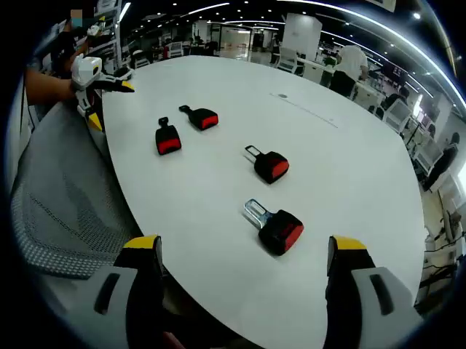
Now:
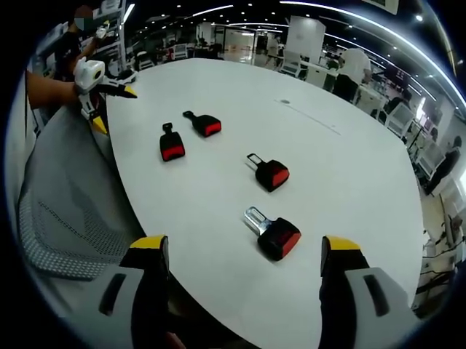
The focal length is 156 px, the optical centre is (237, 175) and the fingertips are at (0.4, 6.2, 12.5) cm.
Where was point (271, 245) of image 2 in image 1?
[273, 239]
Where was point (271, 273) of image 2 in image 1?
[274, 269]
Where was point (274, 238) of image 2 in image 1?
[276, 232]
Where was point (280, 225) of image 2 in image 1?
[282, 217]
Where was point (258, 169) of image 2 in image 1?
[257, 161]
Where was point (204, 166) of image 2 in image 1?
[200, 159]
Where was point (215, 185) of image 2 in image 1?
[213, 178]
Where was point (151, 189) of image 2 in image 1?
[147, 183]
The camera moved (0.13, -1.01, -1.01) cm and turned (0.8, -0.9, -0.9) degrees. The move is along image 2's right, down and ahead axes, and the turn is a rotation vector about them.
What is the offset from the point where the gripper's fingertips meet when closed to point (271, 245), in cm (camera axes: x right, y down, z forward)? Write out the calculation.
Same point in image 1: (273, 239)
Lens distortion: small
Corrected for the turn = (273, 239) rotated by (-0.8, 0.9, 0.9) degrees = (275, 242)
Parallax in x = 275 − 271 = 4 px, too small to triangulate
Depth ≈ 19.4 cm
Right of the camera ≈ 4.7 cm
Down from the camera ≈ 9.7 cm
From the fingertips = (right, down, depth) − fingertips = (4.7, 9.7, 19.4) − (0.4, 6.2, 12.5) = (4.3, 3.5, 6.9) cm
Between the fingers? no
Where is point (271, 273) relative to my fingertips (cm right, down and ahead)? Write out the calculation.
Same point in image 1: (274, 269)
Lens distortion: too large to triangulate
Depth ≈ 18.5 cm
Right of the camera ≈ 4.9 cm
Down from the camera ≈ 14.0 cm
From the fingertips = (right, down, depth) − fingertips = (4.9, 14.0, 18.5) − (0.4, 6.2, 12.5) = (4.5, 7.8, 6.0) cm
Between the fingers? no
